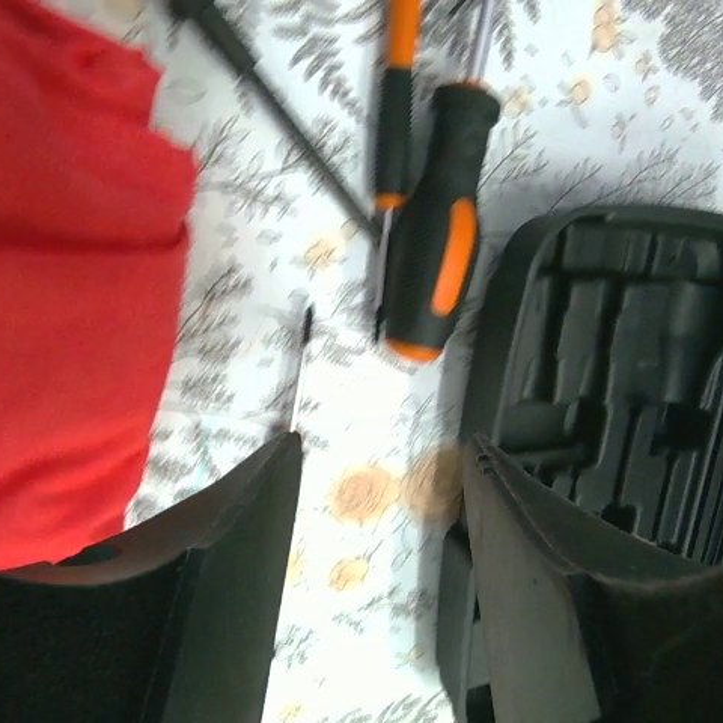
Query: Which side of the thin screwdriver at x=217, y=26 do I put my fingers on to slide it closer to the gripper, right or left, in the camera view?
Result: Left.
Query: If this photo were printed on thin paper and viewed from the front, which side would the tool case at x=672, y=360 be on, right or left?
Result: Right.
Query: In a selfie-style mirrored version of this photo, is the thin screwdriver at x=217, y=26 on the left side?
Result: No.
